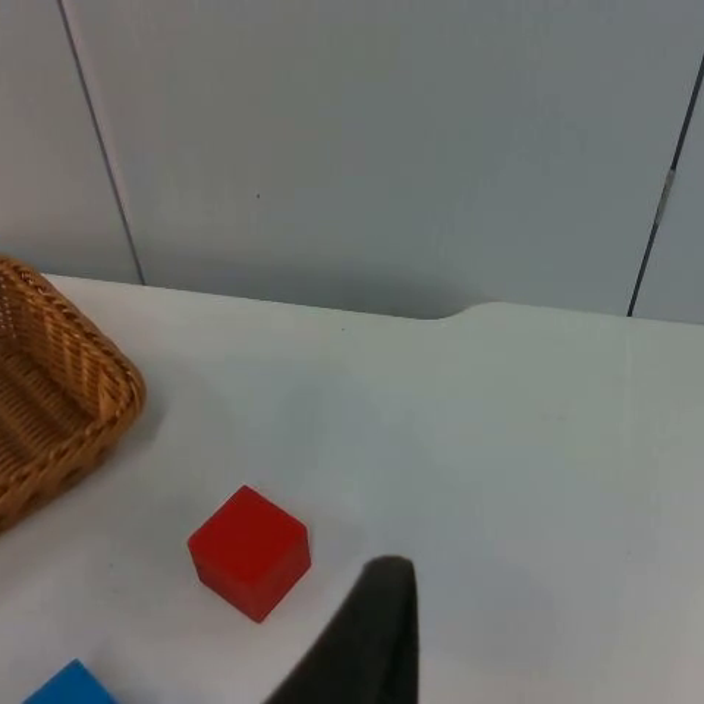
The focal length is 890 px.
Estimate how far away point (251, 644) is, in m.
0.524
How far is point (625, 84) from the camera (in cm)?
55.2
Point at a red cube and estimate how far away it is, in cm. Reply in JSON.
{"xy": [248, 550], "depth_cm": 50.9}
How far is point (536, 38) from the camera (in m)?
0.536
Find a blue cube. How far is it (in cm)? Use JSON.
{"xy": [63, 682], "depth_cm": 45.5}
